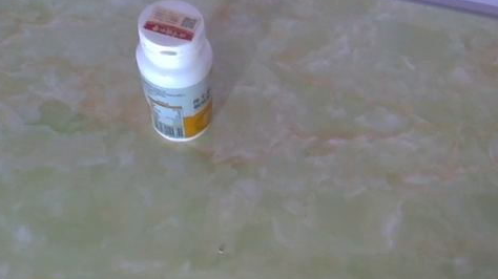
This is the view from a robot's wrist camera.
In reality, the pill bottle at column 174, row 57 is 4 cm wide.
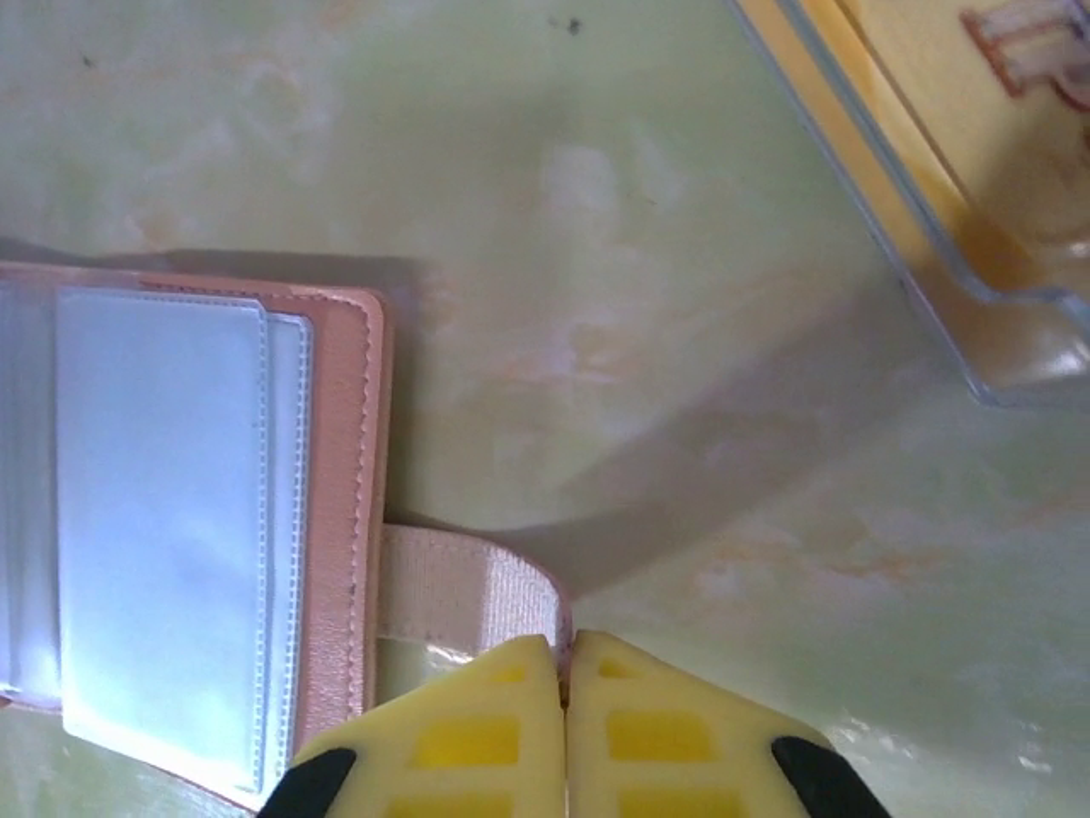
In reality, the beige strap at column 455, row 592 is 2 cm wide.
